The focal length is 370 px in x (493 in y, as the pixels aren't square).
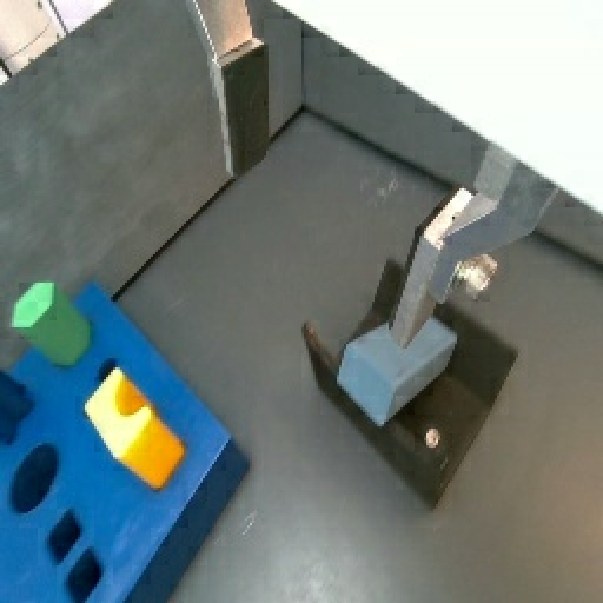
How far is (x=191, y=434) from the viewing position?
28.7 centimetres

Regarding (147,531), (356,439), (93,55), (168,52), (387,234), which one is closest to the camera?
(147,531)

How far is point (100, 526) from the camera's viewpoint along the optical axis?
269 mm

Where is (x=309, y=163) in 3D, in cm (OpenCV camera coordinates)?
(2.0, -13.8, 48.3)

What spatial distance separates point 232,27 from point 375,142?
0.374 m

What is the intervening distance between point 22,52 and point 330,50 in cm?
41.5

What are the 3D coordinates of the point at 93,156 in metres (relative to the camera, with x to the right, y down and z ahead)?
(-0.238, -0.131, 0.432)

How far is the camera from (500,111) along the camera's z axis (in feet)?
0.223

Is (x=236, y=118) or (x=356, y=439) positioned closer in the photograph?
(x=236, y=118)

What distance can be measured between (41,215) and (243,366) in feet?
0.885

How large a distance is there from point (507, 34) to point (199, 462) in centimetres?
26.9

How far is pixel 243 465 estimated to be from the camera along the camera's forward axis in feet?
1.012

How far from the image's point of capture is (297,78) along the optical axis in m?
0.525

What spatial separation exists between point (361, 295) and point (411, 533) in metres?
0.169

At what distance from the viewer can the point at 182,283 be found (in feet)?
1.425

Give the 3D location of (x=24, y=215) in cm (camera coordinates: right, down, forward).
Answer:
(-30.1, -7.4, 40.7)

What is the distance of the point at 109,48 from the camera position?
43.7 cm

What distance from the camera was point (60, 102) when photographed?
419mm

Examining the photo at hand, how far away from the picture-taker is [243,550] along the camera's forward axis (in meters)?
0.288

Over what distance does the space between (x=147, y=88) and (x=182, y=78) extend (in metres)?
0.045

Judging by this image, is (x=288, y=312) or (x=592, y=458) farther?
(x=288, y=312)

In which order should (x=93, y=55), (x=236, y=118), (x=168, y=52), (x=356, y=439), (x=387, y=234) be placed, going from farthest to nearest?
1. (x=168, y=52)
2. (x=93, y=55)
3. (x=387, y=234)
4. (x=356, y=439)
5. (x=236, y=118)

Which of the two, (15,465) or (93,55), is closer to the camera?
(15,465)
